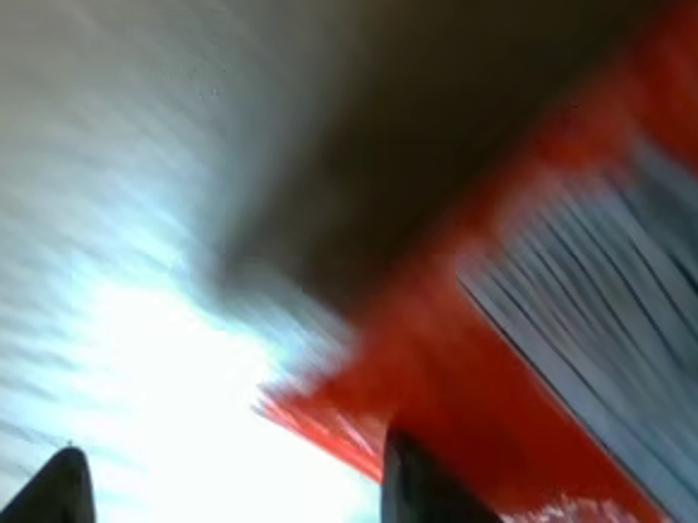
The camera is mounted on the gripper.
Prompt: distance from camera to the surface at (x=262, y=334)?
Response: about 12 centimetres

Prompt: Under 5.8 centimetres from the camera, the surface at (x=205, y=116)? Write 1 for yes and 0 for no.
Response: 0

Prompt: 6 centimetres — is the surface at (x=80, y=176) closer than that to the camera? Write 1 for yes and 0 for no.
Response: 0

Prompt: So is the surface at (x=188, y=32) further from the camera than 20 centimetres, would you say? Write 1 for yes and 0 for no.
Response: 0

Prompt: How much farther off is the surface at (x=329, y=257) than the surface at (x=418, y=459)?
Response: about 3 centimetres

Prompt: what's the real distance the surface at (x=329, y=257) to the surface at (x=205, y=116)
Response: about 3 centimetres

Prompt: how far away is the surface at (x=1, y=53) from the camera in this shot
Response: about 11 centimetres

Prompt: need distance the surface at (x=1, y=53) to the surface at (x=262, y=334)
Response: about 6 centimetres

